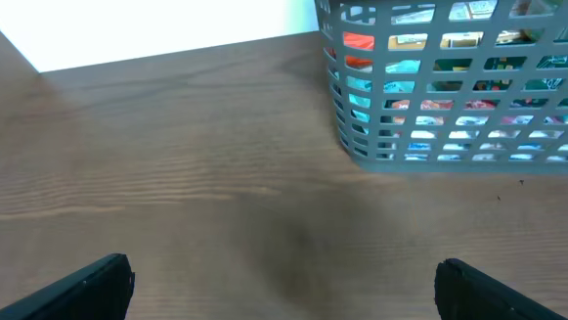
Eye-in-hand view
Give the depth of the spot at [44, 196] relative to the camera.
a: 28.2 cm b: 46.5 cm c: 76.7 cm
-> b
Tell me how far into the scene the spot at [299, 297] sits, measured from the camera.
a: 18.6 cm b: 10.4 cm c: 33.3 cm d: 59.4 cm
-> c
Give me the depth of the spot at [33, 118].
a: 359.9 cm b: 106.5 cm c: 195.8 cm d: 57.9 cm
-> d
